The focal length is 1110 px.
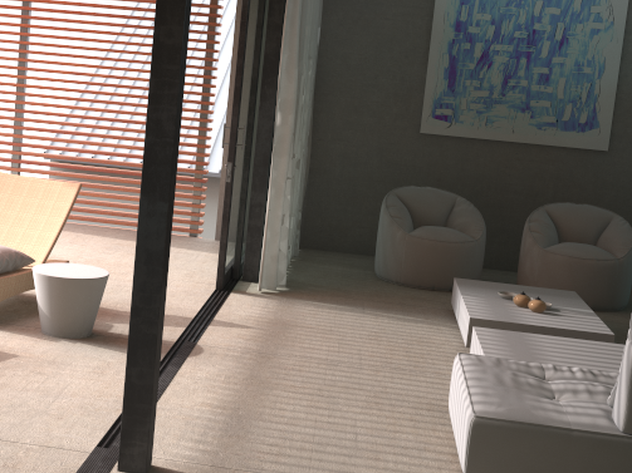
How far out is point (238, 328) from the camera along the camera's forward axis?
734 cm

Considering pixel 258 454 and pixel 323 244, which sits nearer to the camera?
pixel 258 454

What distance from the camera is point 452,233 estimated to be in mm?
9494

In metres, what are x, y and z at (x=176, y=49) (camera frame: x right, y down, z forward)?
(-0.55, -0.74, 4.34)

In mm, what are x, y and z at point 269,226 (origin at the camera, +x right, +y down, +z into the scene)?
(-360, -78, 8547)

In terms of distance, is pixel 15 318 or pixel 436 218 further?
pixel 436 218

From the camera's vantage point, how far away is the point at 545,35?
413 inches

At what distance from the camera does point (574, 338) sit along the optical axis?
7.27 metres

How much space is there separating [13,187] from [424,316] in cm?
315

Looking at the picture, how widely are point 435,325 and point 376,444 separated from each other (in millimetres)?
2831

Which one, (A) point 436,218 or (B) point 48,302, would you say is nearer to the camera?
(B) point 48,302

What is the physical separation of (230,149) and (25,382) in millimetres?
3080

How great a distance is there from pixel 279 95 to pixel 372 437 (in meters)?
3.60

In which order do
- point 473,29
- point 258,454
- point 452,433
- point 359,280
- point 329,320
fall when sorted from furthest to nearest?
point 473,29
point 359,280
point 329,320
point 452,433
point 258,454

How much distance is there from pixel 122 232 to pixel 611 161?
184 inches

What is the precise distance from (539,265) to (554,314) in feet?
5.65

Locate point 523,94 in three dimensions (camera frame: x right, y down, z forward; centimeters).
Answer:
(192, -133, 1057)

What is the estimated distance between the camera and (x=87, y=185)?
11.0 meters

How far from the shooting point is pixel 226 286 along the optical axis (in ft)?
28.4

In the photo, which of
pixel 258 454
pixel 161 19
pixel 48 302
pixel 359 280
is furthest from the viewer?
pixel 359 280

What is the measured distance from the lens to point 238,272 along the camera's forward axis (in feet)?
29.4

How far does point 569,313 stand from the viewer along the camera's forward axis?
7797mm

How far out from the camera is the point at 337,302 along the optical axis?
8.50 metres
